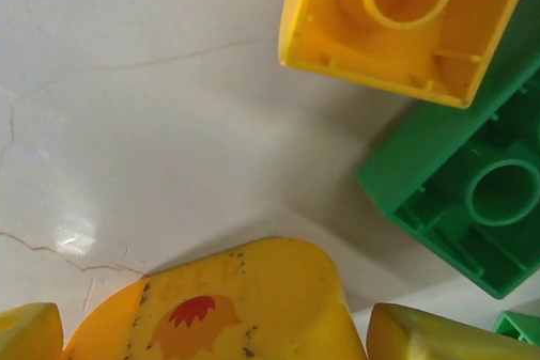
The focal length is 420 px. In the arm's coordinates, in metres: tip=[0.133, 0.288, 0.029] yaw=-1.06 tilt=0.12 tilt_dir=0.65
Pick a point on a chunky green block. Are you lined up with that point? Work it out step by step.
Chunky green block: at (462, 180)
Where the gripper would land: (215, 325)
Gap right in the picture ≈ 0.046 m
Gap up in the picture ≈ 0.036 m
Picture right, in the arm's axes = (cos(yaw), sin(yaw)) = (cos(-1.06), sin(-1.06)) = (0.489, -0.872)
Picture up, in the arm's axes = (-sin(yaw), cos(yaw)) = (0.872, 0.489)
Move = gap right · picture right + gap up · picture up = 0.046 · (0.489, -0.872) + 0.036 · (0.872, 0.489) = (0.054, -0.023) m
Goal = tip + move = (0.133, 0.288) + (0.054, -0.023) = (0.187, 0.265) m
Length of the move = √(0.054² + (-0.023)²) = 0.059 m
Lined up (within 0.02 m)? 0.059 ≥ 0.02, so no
